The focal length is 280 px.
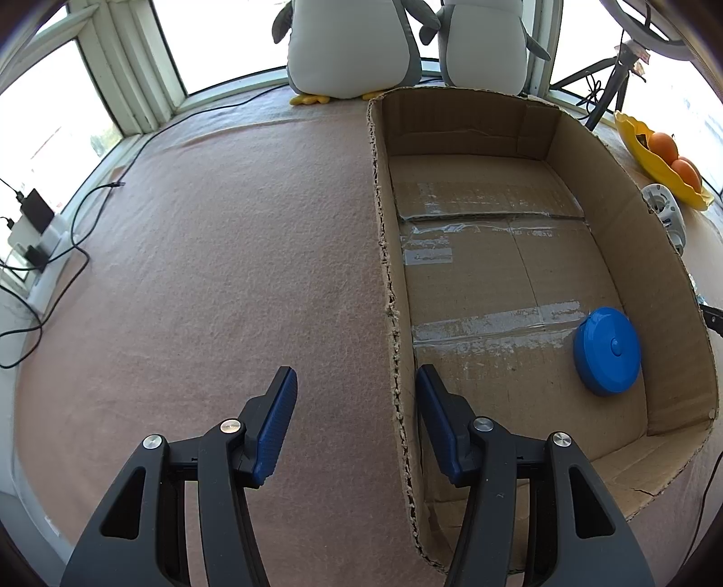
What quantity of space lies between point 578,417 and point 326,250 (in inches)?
7.04

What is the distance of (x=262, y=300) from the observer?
0.160m

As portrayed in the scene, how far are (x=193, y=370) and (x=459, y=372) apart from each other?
0.148 metres

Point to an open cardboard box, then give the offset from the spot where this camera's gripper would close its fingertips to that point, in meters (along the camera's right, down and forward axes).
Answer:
[388, 271], offset (0.011, -0.044, -0.041)

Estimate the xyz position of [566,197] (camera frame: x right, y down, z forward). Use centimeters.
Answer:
(17.3, -8.5, 16.9)

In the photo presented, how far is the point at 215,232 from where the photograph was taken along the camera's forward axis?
19.4cm

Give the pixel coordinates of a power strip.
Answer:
(41, 244)

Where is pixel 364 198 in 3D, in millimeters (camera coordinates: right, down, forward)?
(6, -74, 192)

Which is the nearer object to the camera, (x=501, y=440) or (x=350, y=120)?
(x=501, y=440)

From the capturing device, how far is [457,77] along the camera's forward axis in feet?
0.854

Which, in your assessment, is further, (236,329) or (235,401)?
(236,329)

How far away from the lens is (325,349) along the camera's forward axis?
14.2cm

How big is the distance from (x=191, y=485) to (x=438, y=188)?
248 mm

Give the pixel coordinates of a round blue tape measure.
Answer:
(608,350)

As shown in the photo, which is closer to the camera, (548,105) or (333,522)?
(333,522)

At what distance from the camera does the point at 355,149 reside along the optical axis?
0.744 ft

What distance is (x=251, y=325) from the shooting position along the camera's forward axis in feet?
0.503

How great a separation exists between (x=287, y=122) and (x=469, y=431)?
1.120ft

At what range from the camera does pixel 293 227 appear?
185 millimetres

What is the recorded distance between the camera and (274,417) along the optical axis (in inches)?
3.32
